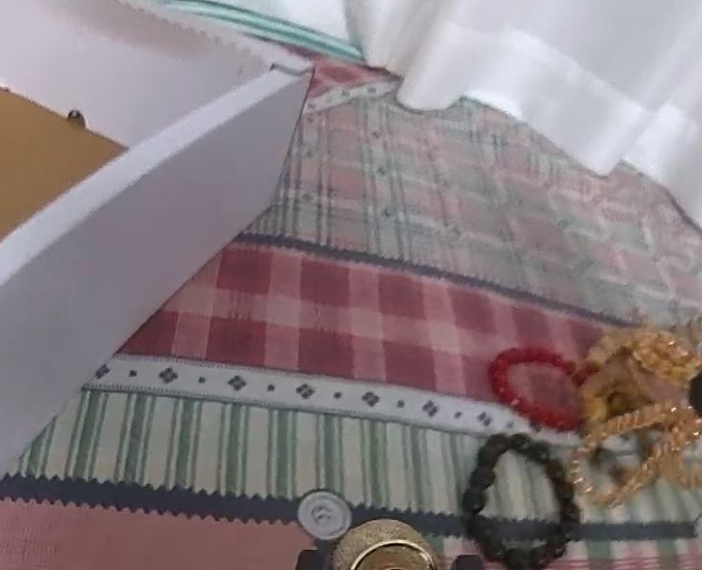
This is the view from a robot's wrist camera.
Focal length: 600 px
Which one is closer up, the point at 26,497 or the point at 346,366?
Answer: the point at 26,497
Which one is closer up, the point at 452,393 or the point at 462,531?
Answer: the point at 462,531
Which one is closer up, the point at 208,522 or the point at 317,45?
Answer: the point at 208,522
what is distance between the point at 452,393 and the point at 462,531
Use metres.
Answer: 0.078 metres
